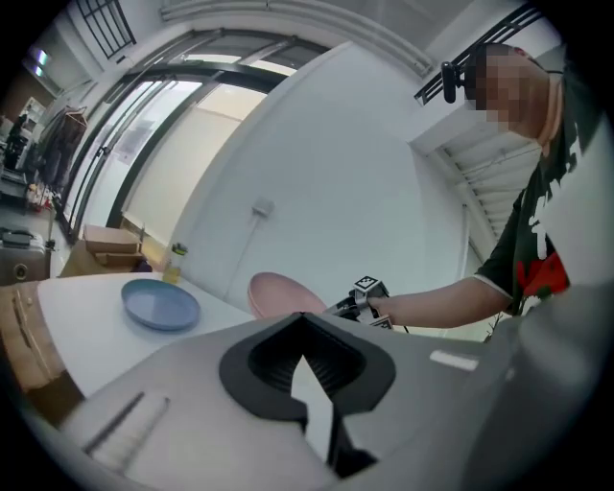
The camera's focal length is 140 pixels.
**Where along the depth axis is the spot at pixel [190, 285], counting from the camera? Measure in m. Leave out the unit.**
0.561

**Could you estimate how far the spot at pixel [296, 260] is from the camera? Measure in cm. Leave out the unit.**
72.3

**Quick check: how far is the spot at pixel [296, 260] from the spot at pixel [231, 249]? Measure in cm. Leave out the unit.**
32.6

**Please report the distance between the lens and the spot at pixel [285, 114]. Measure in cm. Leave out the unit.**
74.7

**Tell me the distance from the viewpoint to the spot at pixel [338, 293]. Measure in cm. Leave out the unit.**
76.1

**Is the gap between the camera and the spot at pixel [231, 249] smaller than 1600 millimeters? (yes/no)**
Yes.

